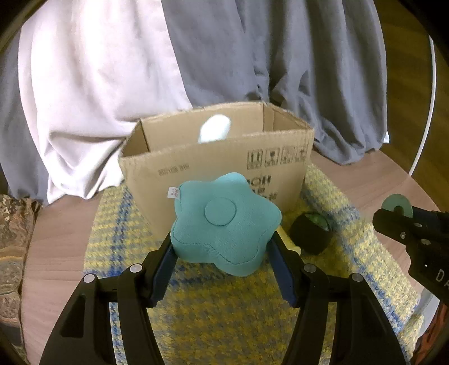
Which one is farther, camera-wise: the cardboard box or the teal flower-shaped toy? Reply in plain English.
The cardboard box.
